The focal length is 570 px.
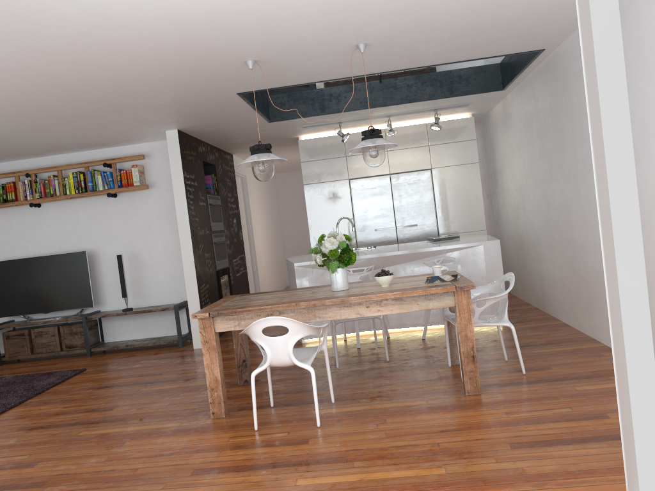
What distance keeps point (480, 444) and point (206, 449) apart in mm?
1560

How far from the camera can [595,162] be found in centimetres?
186

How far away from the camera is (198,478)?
9.63ft

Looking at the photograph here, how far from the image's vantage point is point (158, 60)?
3.95 meters

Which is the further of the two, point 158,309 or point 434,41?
point 158,309

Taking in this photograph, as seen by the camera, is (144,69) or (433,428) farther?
(144,69)

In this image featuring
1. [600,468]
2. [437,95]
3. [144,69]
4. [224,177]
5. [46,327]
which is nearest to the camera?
[600,468]

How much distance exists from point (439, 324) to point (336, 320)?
154 centimetres

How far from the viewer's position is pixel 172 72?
14.0ft

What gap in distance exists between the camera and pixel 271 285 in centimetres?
1076

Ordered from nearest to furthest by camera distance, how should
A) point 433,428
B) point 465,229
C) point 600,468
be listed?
point 600,468, point 433,428, point 465,229

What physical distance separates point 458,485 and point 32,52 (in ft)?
11.4

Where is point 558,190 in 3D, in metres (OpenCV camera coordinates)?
(2.15, -0.52, 5.28)

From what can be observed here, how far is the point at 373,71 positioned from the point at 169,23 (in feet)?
6.89

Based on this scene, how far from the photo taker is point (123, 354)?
6696 mm

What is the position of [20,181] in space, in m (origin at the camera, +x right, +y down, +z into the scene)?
(-3.82, -0.80, 7.05)

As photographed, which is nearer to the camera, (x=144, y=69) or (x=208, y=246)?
(x=144, y=69)

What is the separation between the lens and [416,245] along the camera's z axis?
20.2 ft

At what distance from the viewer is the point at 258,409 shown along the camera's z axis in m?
3.97

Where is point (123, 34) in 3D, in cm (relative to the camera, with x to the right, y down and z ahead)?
(-123, -127, 340)

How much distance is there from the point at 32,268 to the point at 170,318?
5.88ft

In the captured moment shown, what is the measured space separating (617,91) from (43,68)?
141 inches

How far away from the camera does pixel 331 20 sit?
141 inches
